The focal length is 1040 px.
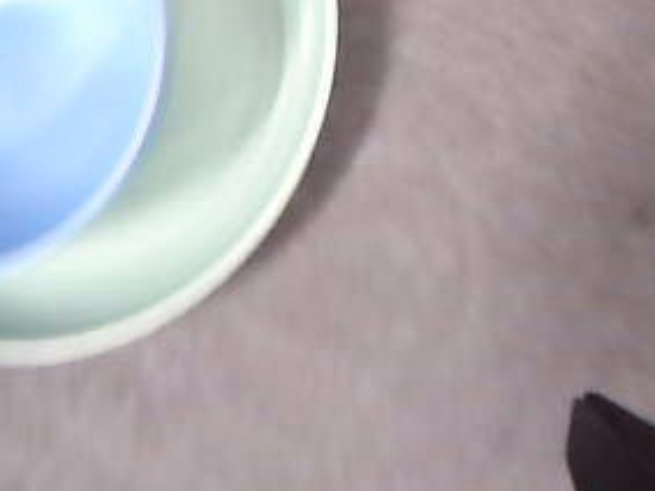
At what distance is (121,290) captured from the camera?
0.32m

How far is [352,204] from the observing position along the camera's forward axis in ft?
1.04

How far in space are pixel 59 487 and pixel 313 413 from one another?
0.280ft

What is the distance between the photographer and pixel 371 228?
315 mm

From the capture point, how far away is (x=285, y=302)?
0.32m

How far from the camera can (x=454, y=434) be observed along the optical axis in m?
0.31

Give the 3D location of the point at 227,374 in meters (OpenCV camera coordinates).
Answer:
(-0.030, 0.039, 0.320)

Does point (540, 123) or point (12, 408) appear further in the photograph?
point (12, 408)

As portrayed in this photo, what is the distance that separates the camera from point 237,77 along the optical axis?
315mm

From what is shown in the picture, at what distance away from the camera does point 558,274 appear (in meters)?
0.31

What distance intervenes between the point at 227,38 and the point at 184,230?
0.06 m

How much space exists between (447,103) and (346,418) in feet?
0.32

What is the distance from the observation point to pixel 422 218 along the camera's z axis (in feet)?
1.03

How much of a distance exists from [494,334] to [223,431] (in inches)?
3.35

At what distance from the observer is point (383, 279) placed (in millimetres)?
314

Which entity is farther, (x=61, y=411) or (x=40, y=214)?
(x=61, y=411)

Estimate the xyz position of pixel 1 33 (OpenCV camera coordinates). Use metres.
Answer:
(-0.106, -0.069, 0.328)

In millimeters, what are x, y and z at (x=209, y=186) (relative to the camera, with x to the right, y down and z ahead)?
(-36, -18, 315)

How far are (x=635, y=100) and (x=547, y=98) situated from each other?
0.076 ft

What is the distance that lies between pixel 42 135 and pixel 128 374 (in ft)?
0.26
